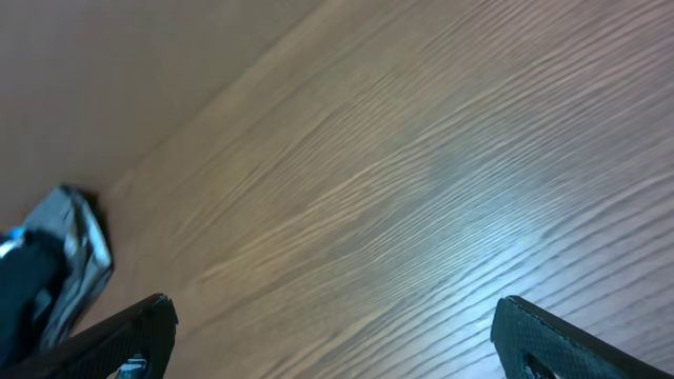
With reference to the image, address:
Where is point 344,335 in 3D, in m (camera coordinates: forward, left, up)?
(0.364, -0.012, -0.158)

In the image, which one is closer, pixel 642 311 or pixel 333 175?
pixel 642 311

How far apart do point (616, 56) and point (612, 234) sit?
0.573 feet

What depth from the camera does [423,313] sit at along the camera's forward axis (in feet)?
1.08

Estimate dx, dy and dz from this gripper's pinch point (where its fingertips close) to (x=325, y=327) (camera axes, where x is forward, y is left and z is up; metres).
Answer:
(0.284, 0.009, -0.121)

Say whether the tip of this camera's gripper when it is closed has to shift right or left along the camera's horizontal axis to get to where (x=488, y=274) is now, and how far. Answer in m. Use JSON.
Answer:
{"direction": "right", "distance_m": 0.142}

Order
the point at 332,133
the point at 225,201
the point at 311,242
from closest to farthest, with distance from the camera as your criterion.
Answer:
1. the point at 311,242
2. the point at 332,133
3. the point at 225,201

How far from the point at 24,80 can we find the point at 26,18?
116mm

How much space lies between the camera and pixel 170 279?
1.833 ft

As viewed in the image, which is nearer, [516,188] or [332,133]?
[516,188]

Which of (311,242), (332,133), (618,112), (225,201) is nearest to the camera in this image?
(618,112)

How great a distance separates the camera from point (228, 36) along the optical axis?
2.037 ft

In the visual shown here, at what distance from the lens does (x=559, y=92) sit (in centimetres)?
33.7

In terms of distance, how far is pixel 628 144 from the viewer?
0.951 ft

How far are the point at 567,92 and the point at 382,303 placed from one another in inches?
11.04

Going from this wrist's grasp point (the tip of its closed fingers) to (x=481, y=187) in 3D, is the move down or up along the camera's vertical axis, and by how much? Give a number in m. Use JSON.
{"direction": "up", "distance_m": 0.035}

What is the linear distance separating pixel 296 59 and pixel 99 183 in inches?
22.37

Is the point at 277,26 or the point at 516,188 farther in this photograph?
the point at 277,26

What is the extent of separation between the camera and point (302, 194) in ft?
1.55

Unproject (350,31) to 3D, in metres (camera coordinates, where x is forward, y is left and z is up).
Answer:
(0.550, -0.026, 0.253)

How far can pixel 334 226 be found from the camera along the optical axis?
42.3cm

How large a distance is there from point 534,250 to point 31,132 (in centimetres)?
84.9

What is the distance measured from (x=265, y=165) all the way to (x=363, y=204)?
197 millimetres

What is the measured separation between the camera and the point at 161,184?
0.69m

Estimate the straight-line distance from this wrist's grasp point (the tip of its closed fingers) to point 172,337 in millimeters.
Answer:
45

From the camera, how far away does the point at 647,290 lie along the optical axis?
25.0 cm

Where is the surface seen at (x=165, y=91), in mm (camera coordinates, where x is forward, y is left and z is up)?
(667, 330, 190)
